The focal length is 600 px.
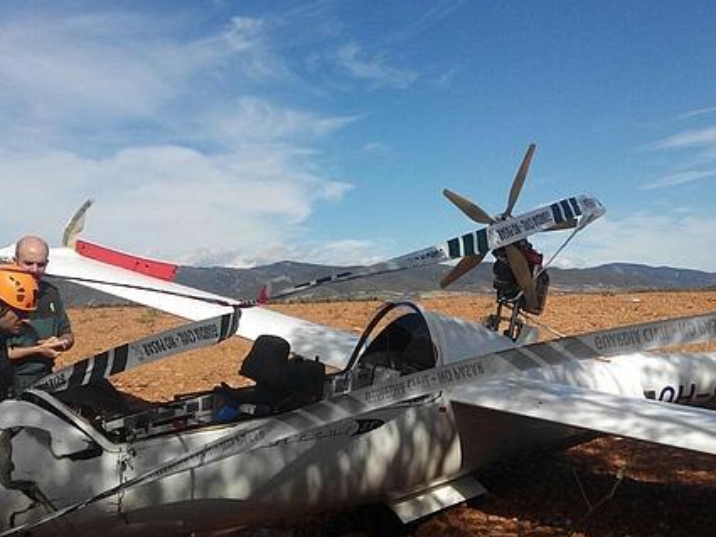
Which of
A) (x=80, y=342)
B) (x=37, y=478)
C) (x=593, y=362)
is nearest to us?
(x=37, y=478)

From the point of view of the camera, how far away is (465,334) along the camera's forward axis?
23.7 ft

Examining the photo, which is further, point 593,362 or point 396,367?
point 593,362

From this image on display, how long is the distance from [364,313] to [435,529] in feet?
51.5

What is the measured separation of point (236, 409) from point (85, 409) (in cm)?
134

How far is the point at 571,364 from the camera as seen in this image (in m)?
8.25

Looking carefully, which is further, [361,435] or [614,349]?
[361,435]

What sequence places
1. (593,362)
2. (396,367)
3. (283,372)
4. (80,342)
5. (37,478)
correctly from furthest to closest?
(80,342), (593,362), (396,367), (283,372), (37,478)

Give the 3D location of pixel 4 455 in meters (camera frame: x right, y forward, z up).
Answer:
(-2.58, 4.10, -1.37)

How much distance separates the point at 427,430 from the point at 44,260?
15.8 feet

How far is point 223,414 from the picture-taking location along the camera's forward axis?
5.29m

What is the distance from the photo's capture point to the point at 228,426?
5052 millimetres

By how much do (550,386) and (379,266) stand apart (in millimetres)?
2901

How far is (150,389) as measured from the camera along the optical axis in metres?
11.9

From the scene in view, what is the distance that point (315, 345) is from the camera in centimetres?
973

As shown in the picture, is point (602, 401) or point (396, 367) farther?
point (396, 367)

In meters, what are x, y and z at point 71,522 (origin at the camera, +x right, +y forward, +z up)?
(-2.17, 4.31, -1.93)

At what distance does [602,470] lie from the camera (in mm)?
8010

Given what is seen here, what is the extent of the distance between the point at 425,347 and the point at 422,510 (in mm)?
1792

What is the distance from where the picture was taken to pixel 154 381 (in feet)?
40.8

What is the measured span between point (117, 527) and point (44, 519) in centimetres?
55

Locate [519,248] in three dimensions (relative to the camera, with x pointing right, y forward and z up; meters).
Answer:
(2.51, 9.66, 0.31)

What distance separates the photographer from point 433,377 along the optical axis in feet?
18.8
